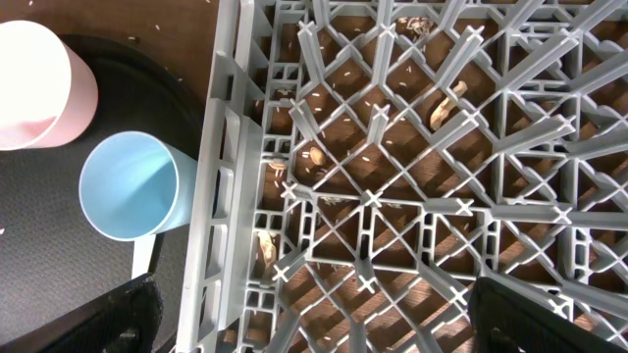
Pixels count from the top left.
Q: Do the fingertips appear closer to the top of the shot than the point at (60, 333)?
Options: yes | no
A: yes
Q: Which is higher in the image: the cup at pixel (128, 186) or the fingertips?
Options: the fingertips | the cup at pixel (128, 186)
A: the cup at pixel (128, 186)
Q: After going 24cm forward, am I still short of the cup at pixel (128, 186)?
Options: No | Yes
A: No
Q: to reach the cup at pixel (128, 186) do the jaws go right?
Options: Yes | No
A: No
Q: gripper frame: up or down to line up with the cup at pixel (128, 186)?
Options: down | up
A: down
